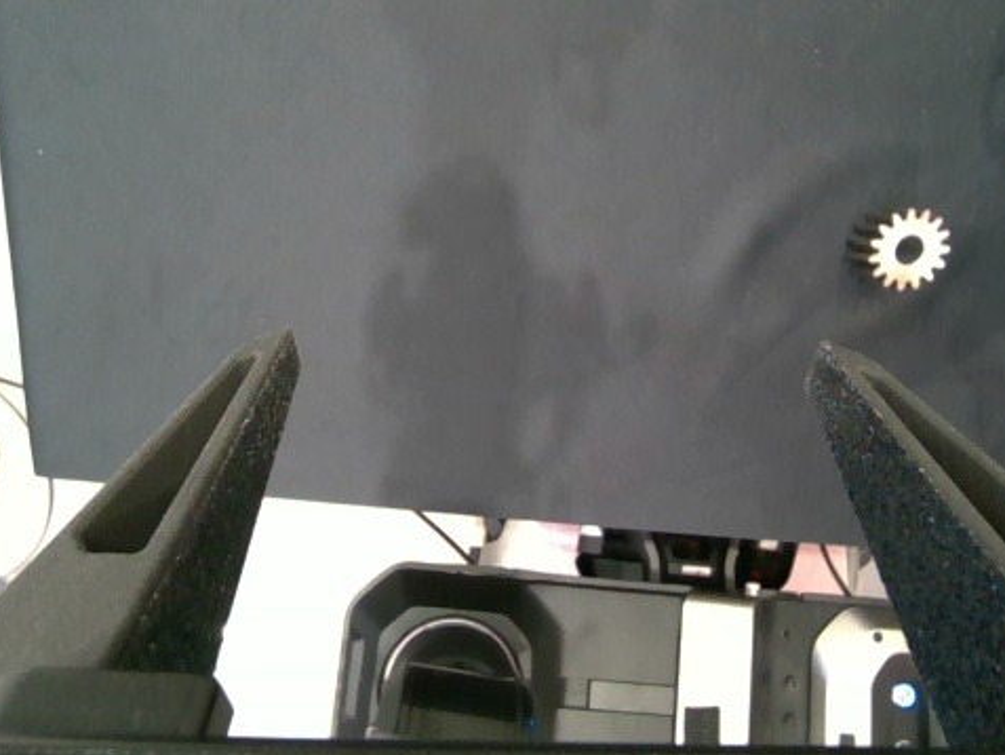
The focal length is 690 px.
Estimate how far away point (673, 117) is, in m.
0.351
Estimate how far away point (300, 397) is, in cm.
39.2
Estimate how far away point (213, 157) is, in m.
0.352
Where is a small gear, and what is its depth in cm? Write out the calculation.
Pixel: (898, 243)
Endpoints: (899, 214), (899, 289)
Size in pixels = 289 - 214 = 75 px
Real size: about 3.9 cm
Depth = focal length * real size / size in pixels = 690 * 3.9 / 75 = 35.9 cm
